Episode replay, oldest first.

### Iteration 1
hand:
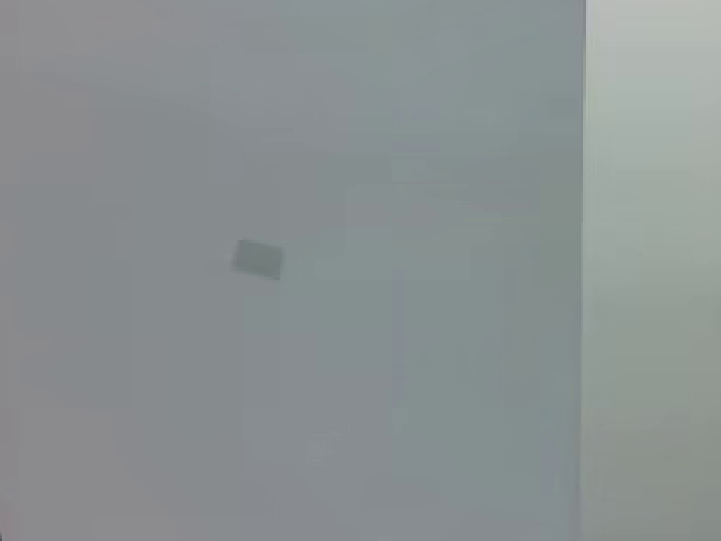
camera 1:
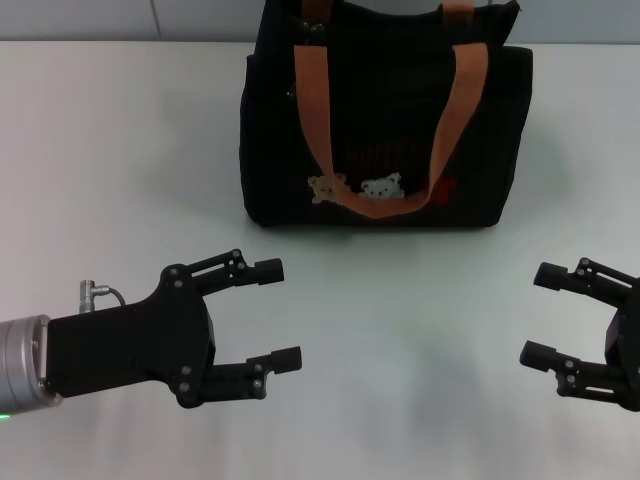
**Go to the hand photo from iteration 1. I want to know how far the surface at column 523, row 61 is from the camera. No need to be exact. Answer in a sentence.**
From the lens, the surface at column 523, row 61 is about 81 centimeters away.

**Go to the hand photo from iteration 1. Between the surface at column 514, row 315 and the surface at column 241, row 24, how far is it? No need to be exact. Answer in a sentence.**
As the crow flies, the surface at column 241, row 24 to the surface at column 514, row 315 is 23 centimeters.


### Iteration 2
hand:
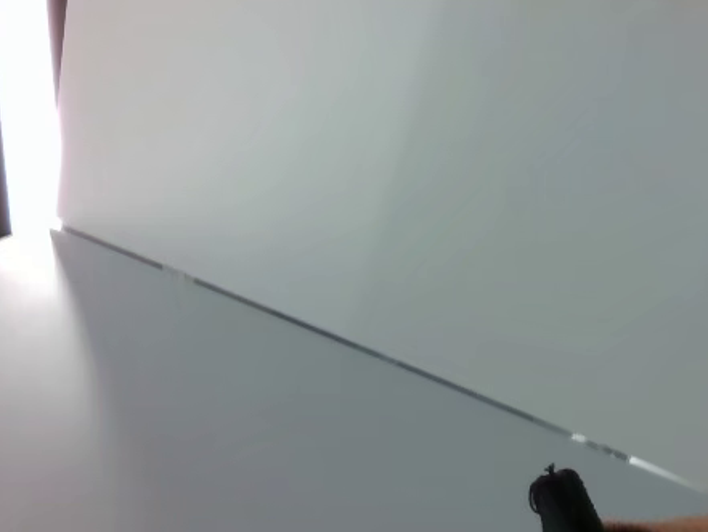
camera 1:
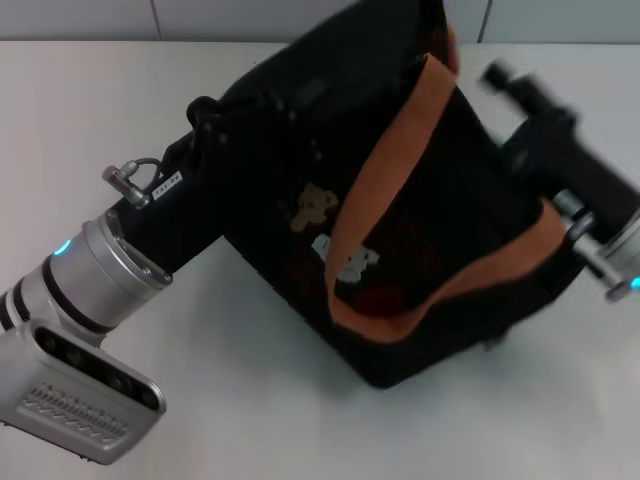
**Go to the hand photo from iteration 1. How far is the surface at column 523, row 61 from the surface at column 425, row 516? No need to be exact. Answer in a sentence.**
The surface at column 523, row 61 and the surface at column 425, row 516 are 27 centimeters apart.

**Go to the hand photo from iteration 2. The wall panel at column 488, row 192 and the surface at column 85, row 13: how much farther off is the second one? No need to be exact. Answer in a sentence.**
From the camera, the surface at column 85, row 13 is more distant than the wall panel at column 488, row 192 by 16 centimeters.

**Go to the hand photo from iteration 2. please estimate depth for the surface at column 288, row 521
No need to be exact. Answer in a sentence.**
Relative to the camera, the surface at column 288, row 521 sits at a depth of 68 centimeters.

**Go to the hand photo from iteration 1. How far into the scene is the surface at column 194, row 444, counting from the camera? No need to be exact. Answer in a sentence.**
From where the picture was taken, the surface at column 194, row 444 is about 83 centimeters away.

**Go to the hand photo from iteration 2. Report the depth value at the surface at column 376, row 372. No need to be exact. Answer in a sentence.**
The surface at column 376, row 372 lies at roughly 88 centimeters from the camera.

